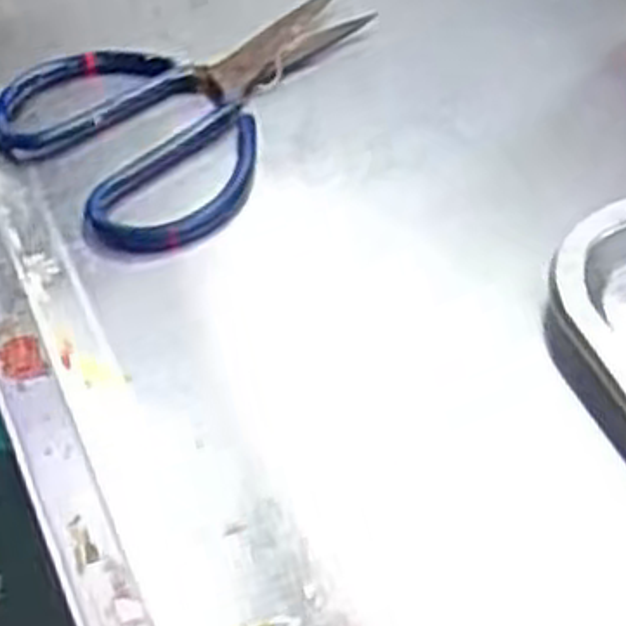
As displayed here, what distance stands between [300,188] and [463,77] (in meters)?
0.109

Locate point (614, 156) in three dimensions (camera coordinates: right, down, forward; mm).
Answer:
(141, -73, 579)

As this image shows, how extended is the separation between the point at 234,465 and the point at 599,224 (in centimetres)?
17.0

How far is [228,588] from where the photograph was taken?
0.410 metres

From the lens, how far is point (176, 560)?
0.412 meters

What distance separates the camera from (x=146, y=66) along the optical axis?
1.805 ft

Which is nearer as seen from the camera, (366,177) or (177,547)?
(177,547)

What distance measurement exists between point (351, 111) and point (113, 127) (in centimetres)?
10.5

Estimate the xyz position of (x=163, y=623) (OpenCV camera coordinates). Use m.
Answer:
(-0.047, 0.098, 0.398)

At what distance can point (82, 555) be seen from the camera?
16.12 inches

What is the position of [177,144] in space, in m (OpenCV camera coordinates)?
(-0.058, -0.072, 0.530)

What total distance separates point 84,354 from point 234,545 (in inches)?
3.74

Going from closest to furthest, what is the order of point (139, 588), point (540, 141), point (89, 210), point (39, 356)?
1. point (139, 588)
2. point (39, 356)
3. point (89, 210)
4. point (540, 141)

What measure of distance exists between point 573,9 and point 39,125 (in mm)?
272

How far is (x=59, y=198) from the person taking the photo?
51.1 centimetres

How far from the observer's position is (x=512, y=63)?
58.7 cm

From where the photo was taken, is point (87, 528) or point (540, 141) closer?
point (87, 528)

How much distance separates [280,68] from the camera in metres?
0.559

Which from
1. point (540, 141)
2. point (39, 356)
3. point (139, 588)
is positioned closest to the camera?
point (139, 588)

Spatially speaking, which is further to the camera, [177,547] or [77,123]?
[77,123]

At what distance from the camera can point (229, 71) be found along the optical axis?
0.555 m

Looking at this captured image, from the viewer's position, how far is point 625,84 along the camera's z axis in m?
0.587

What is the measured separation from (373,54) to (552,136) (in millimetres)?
91
